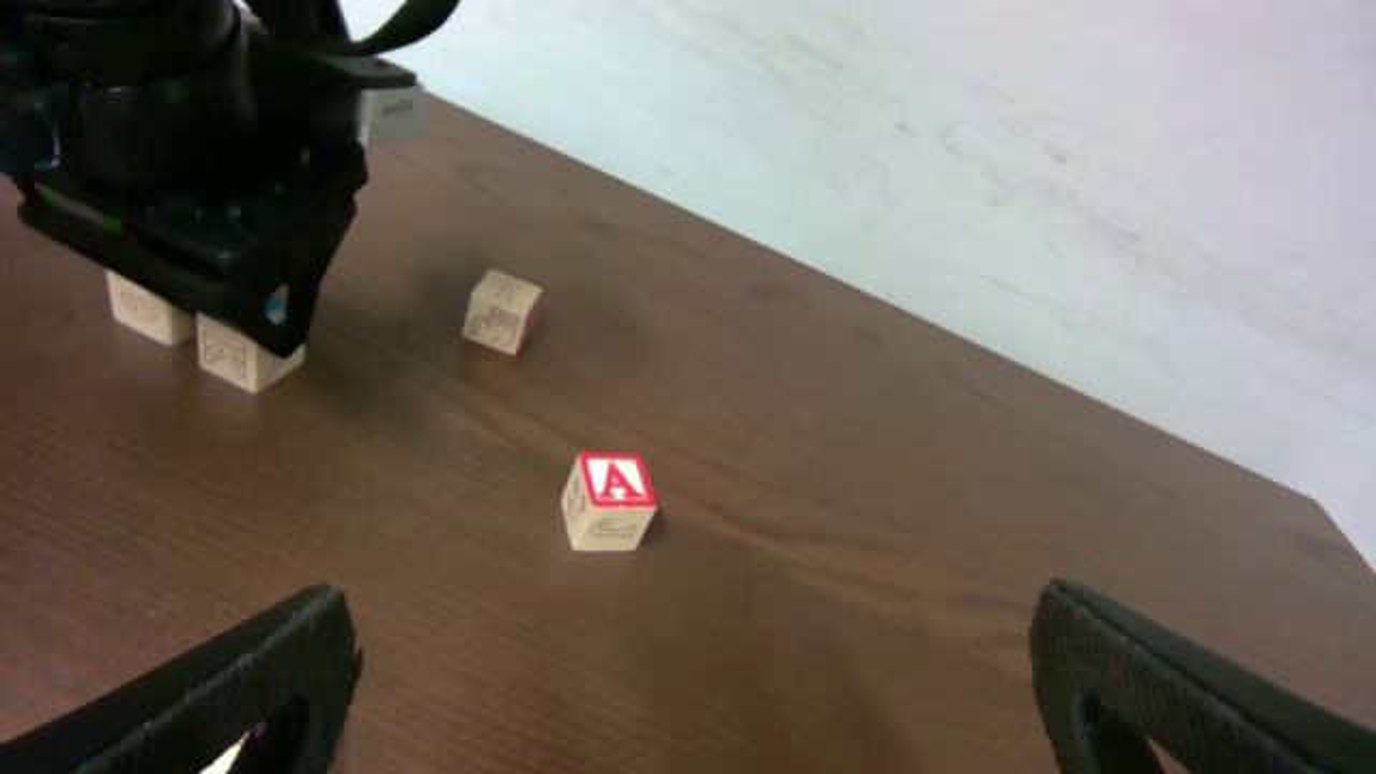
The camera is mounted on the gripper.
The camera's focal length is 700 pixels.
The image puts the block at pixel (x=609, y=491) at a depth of 11.4 inches.
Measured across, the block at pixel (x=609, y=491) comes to 1.6 inches.
